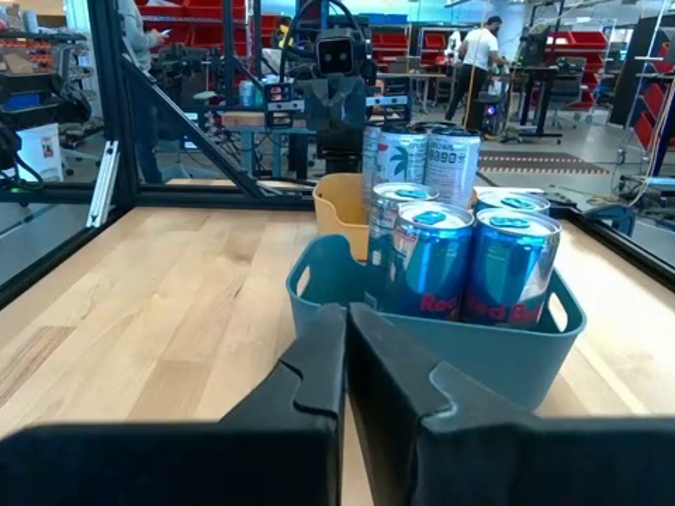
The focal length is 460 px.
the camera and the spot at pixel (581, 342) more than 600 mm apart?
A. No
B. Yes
A.
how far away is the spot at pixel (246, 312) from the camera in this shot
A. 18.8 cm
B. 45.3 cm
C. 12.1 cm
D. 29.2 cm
B.
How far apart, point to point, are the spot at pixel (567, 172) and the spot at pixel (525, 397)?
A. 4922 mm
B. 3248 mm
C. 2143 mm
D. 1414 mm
A.
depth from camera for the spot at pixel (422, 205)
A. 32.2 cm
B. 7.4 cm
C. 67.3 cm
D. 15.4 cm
A.
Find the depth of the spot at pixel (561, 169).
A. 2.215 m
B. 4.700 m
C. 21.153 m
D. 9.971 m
B.
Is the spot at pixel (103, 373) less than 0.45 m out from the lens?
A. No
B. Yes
B.
